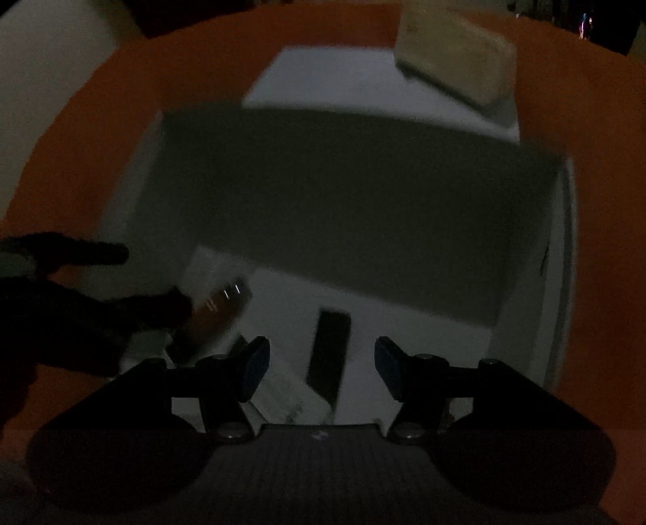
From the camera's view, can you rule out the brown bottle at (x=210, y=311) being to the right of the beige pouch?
Yes.
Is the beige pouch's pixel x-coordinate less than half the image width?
No.
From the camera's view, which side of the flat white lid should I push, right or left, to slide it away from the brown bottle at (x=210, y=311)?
Left.
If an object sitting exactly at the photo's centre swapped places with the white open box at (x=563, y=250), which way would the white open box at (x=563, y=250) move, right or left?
Left.
